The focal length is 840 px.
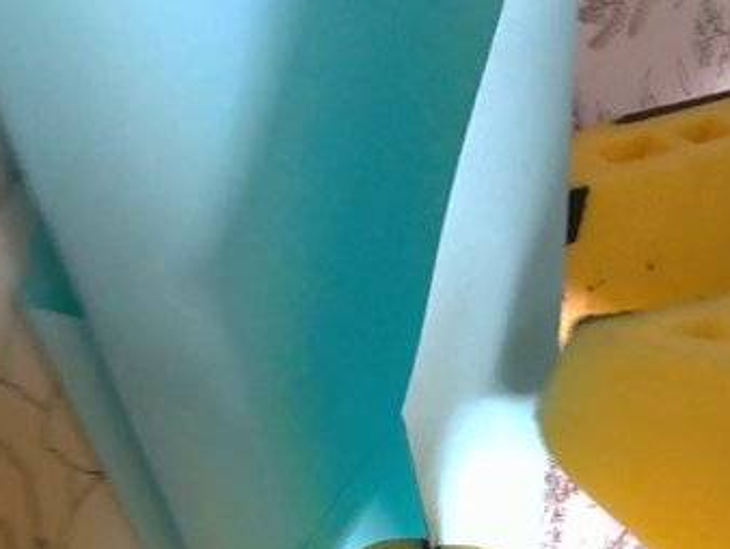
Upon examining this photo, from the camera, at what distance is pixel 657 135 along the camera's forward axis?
12.9 cm

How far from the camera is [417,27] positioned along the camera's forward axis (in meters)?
0.085

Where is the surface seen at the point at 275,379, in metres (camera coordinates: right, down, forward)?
(-0.009, 0.011, 0.090)

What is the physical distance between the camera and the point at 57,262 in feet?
0.238

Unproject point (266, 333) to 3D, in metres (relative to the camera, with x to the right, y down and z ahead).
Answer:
(-0.010, 0.006, 0.088)

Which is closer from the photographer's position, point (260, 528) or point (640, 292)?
point (260, 528)

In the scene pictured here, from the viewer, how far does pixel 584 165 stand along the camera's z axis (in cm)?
12.4

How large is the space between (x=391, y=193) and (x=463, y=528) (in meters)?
0.039

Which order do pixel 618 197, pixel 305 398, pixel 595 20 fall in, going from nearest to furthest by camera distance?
pixel 305 398 → pixel 618 197 → pixel 595 20

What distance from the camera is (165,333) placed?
0.080 m

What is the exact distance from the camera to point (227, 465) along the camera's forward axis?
0.088 m

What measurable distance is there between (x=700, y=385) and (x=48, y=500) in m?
0.060

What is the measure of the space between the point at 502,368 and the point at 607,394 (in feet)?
0.050

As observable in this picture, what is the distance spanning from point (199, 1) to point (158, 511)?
4.9 cm

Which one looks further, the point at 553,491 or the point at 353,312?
the point at 553,491

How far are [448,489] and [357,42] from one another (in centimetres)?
4.9

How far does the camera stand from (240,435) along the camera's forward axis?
3.48 inches

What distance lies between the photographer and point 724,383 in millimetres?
74

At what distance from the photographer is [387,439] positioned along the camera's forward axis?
0.102 meters

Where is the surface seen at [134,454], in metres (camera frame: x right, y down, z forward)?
(-0.022, 0.017, 0.082)

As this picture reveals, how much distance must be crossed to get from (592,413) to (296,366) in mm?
32

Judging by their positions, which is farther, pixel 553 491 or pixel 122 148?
pixel 553 491

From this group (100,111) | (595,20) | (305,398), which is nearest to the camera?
(100,111)
